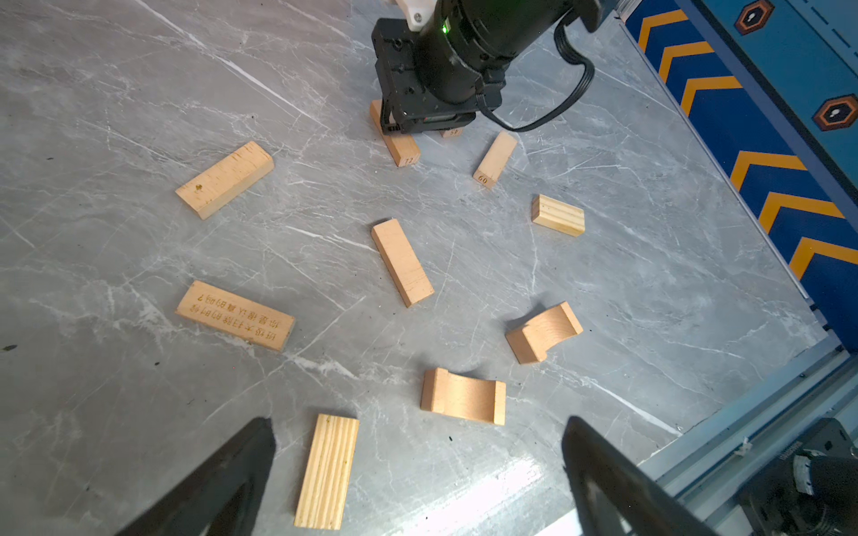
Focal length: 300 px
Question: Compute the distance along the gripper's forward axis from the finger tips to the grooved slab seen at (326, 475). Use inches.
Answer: Looks like 2.3in.

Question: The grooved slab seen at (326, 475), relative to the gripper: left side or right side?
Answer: From what I can see, left.

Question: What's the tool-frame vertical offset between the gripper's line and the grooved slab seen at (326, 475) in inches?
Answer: You need 4.7in down.

